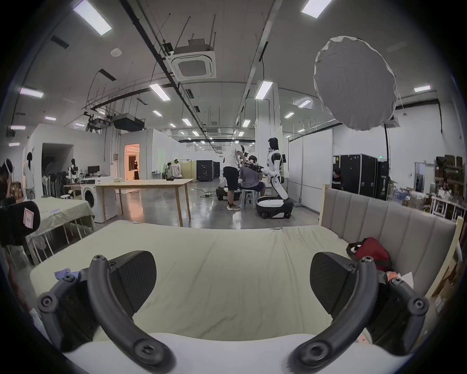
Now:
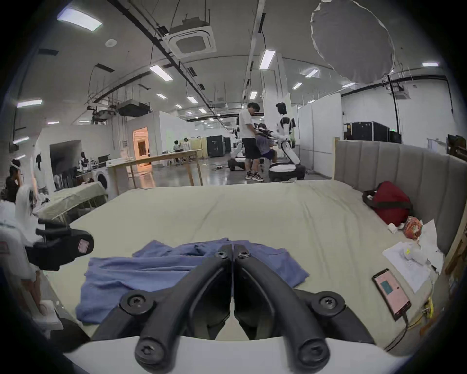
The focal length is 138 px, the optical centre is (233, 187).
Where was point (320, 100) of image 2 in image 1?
[312, 135]
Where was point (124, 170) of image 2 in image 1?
[112, 190]
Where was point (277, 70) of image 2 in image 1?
[271, 100]
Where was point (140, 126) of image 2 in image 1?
[132, 142]
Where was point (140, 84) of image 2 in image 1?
[139, 98]
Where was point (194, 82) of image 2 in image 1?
[191, 105]
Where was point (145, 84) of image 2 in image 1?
[143, 100]
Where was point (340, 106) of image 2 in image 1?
[331, 142]
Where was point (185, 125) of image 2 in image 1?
[177, 146]
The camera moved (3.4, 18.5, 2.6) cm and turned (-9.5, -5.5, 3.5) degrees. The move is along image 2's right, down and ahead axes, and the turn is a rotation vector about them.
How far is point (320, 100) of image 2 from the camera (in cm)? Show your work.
Same point in image 1: (312, 135)
Lens distortion: too large to triangulate
Estimated depth ~ 223.2 cm
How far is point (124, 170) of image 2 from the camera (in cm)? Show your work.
Same point in image 1: (112, 190)
Lens distortion: too large to triangulate
Estimated depth ~ 228.5 cm
